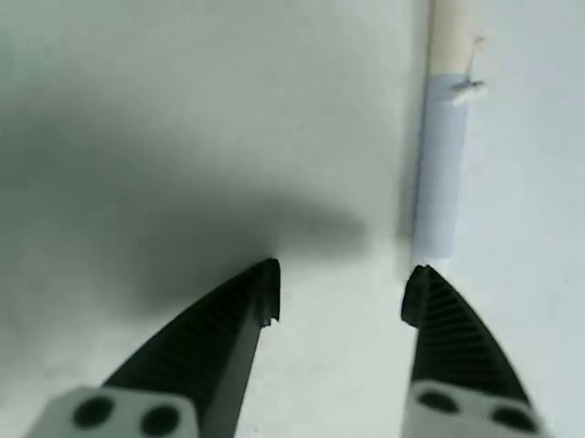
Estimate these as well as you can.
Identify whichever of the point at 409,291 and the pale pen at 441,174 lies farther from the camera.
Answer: Of the point at 409,291 and the pale pen at 441,174, the one farther from the camera is the pale pen at 441,174.
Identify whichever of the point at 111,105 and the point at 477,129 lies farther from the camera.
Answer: Of the point at 111,105 and the point at 477,129, the one farther from the camera is the point at 477,129.
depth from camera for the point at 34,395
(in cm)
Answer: Measured from the camera, the point at 34,395 is 12.9 cm away.
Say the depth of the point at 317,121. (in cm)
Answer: The point at 317,121 sits 14.1 cm from the camera.
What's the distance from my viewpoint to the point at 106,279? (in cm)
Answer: The camera depth at the point at 106,279 is 12.9 cm.
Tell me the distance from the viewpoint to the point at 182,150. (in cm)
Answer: The photo places the point at 182,150 at a depth of 12.8 cm.
